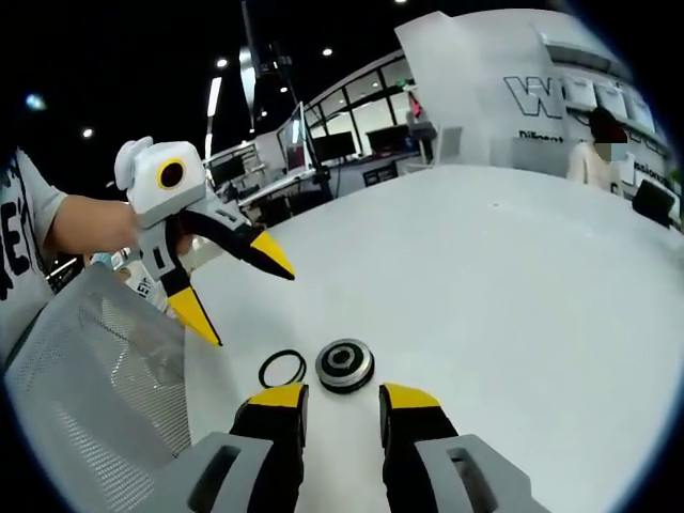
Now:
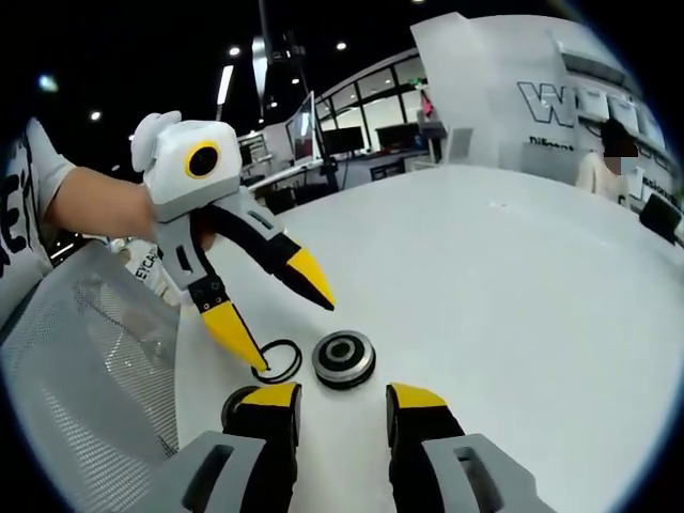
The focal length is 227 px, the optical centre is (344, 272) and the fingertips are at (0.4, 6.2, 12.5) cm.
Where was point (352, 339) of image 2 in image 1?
[351, 346]
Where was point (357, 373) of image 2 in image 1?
[357, 378]
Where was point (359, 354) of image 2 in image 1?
[359, 360]
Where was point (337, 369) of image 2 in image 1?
[338, 374]
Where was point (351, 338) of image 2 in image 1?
[350, 345]
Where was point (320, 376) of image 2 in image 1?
[323, 382]
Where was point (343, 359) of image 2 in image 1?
[344, 365]
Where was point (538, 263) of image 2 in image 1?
[530, 261]
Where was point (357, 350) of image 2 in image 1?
[357, 356]
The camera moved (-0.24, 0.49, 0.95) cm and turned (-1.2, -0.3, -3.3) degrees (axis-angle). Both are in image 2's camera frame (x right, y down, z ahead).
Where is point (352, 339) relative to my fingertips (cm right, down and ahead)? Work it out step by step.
Same point in image 1: (351, 346)
Lens distortion: small
Without the rotation = (351, 346) rotated by (1.2, 0.3, 3.3) degrees = (348, 341)
Parallax in x = 348 - 352 = -4 px, too small to triangulate
Depth by eye ≈ 14.8 cm
Right of the camera = (x - centre x) · depth / focal length = (352 - 344) · 14.8 / 227 = 0.5 cm
Down from the camera = (y - centre y) · depth / focal length = (339 - 272) · 14.8 / 227 = 4.4 cm
From the fingertips = (right, down, depth) - fingertips = (0.5, 4.4, 14.8) - (0.4, 6.2, 12.5) = (0.1, -1.8, 2.3) cm
If I closed now, would that point be between the fingertips? no
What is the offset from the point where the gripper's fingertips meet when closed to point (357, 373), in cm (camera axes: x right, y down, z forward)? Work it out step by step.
Same point in image 1: (357, 378)
Lens distortion: small
Without the rotation = (357, 378) rotated by (1.2, 0.3, 3.3) degrees = (352, 373)
Parallax in x = 352 - 357 = -5 px, too small to triangulate
Depth by eye ≈ 12.8 cm
Right of the camera ≈ 0.8 cm
Down from the camera ≈ 6.1 cm
From the fingertips = (right, down, depth) - fingertips = (0.8, 6.1, 12.8) - (0.4, 6.2, 12.5) = (0.4, -0.1, 0.3) cm
If I closed now, would that point be between the fingertips? yes
